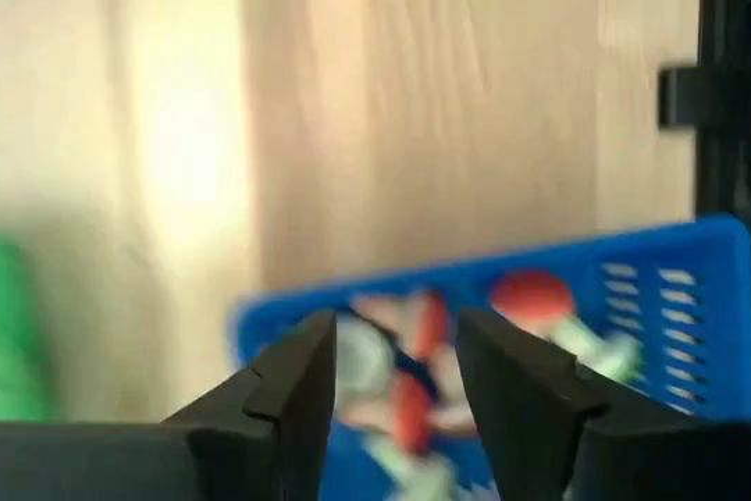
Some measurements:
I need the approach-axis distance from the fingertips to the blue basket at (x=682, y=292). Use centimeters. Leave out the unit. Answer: 3.9
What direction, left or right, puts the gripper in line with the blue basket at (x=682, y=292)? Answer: right
